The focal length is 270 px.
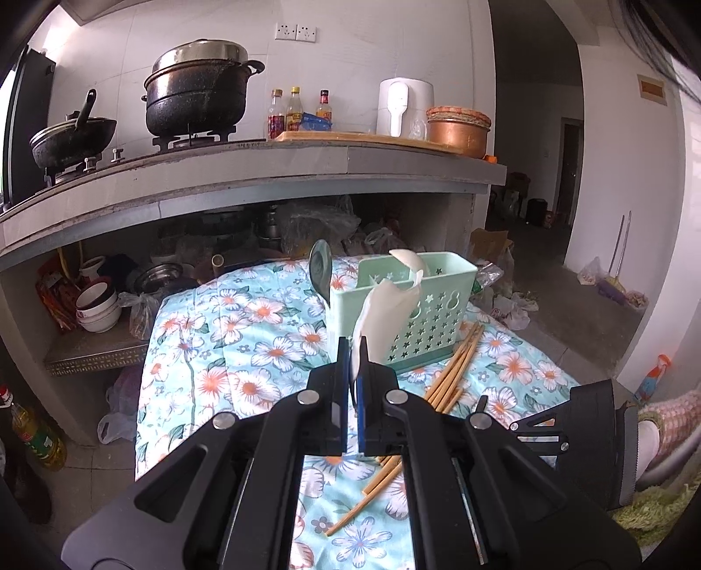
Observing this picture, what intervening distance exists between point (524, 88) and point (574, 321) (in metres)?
4.442

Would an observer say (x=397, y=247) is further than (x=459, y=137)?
Yes

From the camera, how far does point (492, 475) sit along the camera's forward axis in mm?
44

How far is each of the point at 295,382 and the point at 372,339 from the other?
0.213 metres

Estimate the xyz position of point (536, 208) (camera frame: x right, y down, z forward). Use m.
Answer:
(3.042, -1.150, 3.565)

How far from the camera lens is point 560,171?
3375mm

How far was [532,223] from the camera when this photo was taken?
367.1 cm

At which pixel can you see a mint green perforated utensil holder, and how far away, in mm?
(440,310), 313 mm

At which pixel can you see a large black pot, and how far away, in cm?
(197, 92), 40.0 cm

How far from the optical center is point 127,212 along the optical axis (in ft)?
1.160

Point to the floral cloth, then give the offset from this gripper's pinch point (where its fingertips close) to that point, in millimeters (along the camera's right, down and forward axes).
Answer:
[246, 342], offset (-148, 54, 218)

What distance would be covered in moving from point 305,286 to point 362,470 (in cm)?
34.2

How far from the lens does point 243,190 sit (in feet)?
1.497

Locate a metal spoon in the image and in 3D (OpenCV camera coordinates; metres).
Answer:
(322,268), at (-0.031, -0.011, 0.280)

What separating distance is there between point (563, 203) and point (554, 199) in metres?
0.278

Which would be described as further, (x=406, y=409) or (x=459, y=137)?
(x=459, y=137)

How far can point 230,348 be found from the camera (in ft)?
1.107

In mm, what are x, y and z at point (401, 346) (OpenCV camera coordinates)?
(60, 82, 319)

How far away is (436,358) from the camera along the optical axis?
359 mm

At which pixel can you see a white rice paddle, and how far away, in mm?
(386, 307), 138 mm

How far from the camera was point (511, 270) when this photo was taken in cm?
146.3

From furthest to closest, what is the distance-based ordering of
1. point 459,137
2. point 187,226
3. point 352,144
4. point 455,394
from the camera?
point 187,226, point 459,137, point 352,144, point 455,394

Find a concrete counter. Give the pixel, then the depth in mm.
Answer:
[307,171], 470 mm
